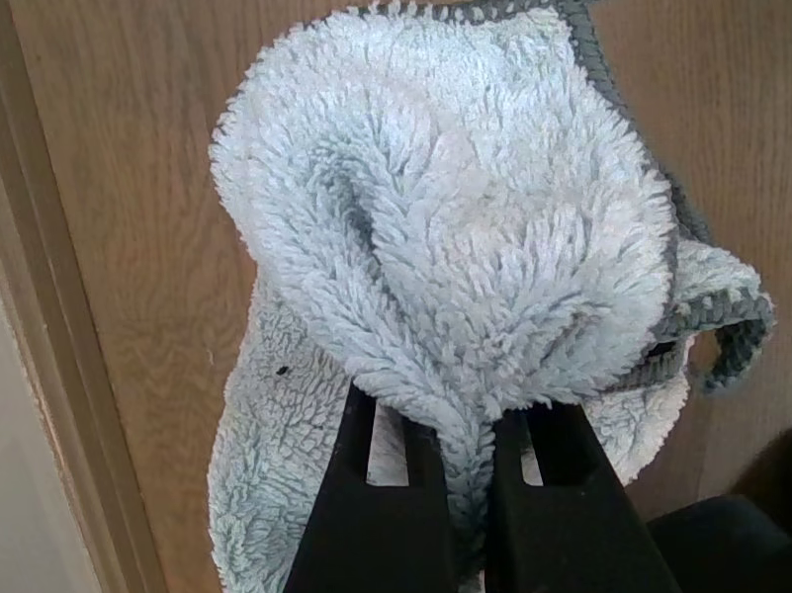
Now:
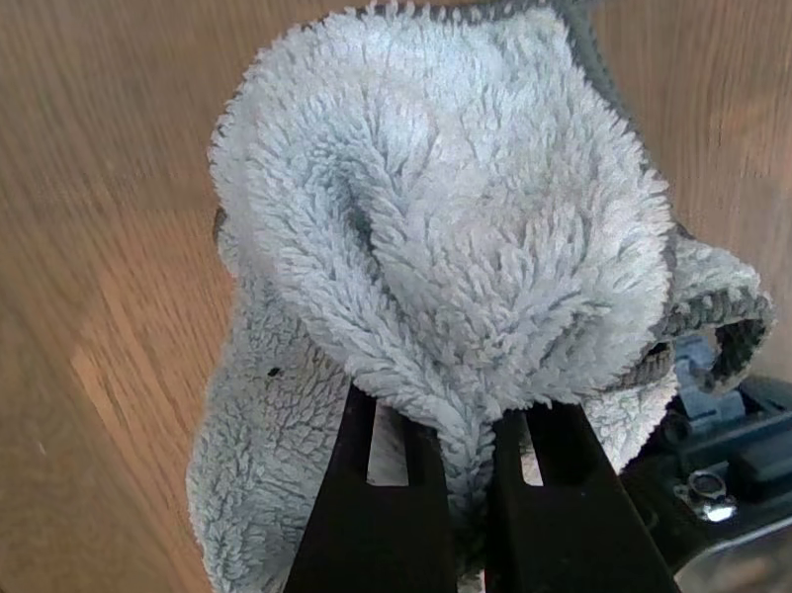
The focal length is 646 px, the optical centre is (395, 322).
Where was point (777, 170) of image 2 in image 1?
out of view
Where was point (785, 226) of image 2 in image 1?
out of view
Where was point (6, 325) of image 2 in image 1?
[215, 229]
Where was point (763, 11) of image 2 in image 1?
out of view
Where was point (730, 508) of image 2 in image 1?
out of view
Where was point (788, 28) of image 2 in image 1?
out of view
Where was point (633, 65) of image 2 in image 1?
out of view
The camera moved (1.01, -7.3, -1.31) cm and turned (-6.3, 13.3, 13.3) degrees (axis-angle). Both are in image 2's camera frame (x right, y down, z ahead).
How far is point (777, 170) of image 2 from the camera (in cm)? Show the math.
In image 1: out of view, so can't triangulate
Depth by eye ≈ 54.9 cm
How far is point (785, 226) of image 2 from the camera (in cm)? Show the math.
In image 1: out of view, so can't triangulate
Depth by eye ≈ 58.3 cm
